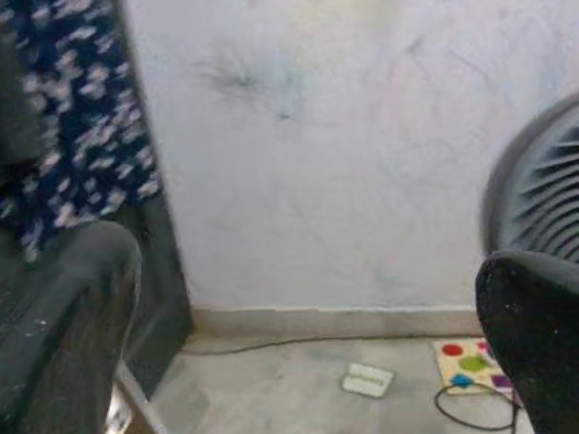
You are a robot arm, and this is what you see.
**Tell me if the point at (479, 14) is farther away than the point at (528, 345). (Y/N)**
Y

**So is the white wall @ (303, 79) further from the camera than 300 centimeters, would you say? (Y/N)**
N

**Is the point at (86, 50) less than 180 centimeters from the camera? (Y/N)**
Y

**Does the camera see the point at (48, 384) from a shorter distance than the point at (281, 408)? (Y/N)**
Y

